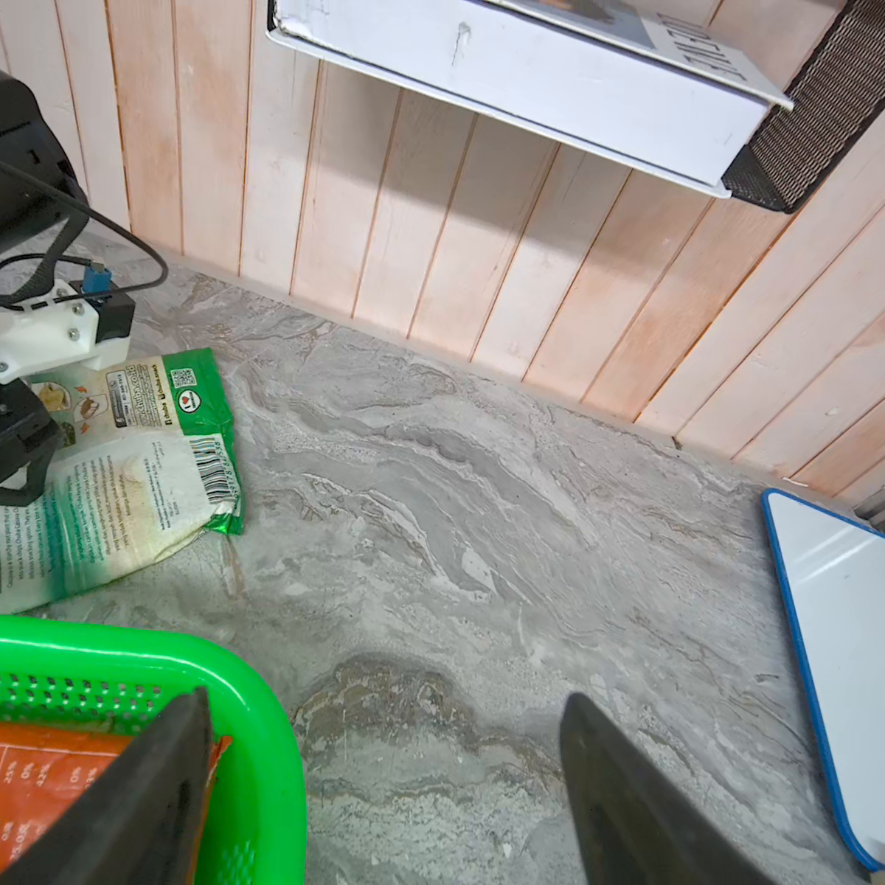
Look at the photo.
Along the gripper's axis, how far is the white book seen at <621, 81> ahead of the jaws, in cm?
24.3 cm
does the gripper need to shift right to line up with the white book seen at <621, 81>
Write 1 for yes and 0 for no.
1
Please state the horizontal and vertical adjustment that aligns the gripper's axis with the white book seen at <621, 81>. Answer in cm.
right 12.0 cm and up 12.7 cm
